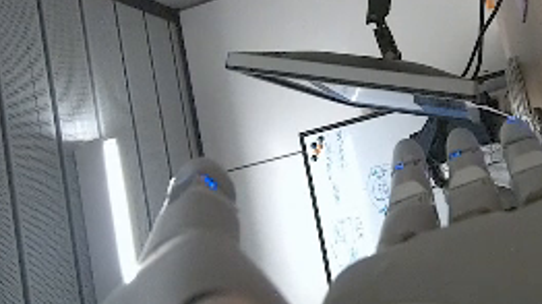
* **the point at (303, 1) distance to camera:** 2.45 m.
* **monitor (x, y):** (369, 85)
